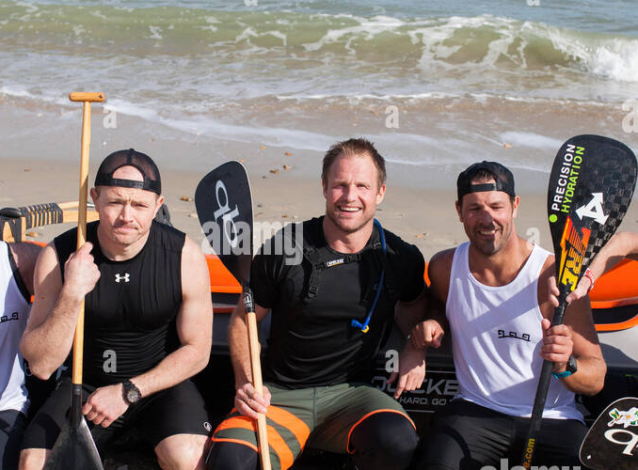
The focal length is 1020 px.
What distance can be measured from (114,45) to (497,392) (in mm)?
10659

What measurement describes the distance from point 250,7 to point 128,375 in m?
12.1

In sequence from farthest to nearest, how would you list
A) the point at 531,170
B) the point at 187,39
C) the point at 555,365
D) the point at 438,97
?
the point at 187,39 > the point at 438,97 > the point at 531,170 > the point at 555,365

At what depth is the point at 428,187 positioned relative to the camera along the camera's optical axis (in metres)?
8.42

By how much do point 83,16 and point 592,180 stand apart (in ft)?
39.4

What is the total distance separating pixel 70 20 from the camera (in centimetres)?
1462

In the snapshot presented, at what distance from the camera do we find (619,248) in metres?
4.31

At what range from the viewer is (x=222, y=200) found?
438 centimetres

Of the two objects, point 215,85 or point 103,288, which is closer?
point 103,288

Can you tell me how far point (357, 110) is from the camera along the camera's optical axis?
1092cm

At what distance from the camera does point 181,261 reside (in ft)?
13.6

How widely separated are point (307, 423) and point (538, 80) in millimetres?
9694

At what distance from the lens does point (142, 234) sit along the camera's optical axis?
411 centimetres

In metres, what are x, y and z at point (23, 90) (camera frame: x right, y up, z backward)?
(-3.25, 1.59, -11.09)

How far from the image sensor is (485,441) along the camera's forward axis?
4127mm

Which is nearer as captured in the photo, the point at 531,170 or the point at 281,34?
the point at 531,170

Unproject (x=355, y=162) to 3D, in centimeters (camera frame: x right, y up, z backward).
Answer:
(14, 29, -415)

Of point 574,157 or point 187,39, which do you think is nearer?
point 574,157

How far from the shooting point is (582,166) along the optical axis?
4082 millimetres

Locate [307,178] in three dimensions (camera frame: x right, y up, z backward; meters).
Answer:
(-0.10, 0.47, -8.47)

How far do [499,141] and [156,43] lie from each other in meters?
5.78

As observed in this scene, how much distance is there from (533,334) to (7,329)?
2.16 meters

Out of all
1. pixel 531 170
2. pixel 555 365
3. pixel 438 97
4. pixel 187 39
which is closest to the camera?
pixel 555 365
